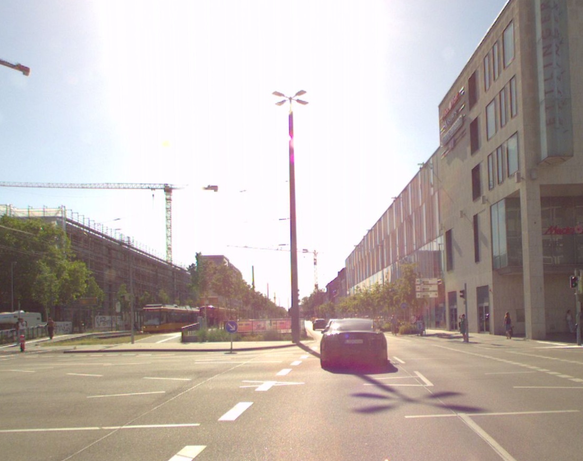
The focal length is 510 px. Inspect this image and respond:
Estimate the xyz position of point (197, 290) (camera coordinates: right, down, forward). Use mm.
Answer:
(-6315, 4249, 36094)

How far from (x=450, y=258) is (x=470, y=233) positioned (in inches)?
264

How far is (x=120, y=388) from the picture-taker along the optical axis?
11.2m

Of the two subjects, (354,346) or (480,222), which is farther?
(480,222)

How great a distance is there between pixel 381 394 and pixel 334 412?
1.85 meters

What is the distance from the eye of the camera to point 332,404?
26.9ft

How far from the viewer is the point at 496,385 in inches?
384

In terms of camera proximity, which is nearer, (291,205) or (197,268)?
(291,205)

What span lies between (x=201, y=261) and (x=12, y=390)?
2600cm

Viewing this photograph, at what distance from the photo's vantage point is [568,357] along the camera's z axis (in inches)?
615

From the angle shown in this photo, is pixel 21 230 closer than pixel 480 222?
No

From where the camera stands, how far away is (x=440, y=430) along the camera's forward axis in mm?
6178

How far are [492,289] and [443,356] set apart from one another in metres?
19.8

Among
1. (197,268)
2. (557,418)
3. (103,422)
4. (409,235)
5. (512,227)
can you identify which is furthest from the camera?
(409,235)

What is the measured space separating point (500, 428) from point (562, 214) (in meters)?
31.1

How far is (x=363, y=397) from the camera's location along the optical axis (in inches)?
342

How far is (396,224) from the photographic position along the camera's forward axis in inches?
2804

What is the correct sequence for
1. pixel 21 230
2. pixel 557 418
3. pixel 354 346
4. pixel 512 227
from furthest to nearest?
pixel 21 230 → pixel 512 227 → pixel 354 346 → pixel 557 418

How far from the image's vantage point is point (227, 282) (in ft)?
151

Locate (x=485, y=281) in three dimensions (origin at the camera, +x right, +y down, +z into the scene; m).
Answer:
(14.36, 3.69, 36.44)

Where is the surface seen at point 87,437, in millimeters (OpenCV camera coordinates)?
(-2625, 2673, 6599)

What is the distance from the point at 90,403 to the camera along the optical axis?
9191 mm

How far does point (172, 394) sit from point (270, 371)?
4.15 m
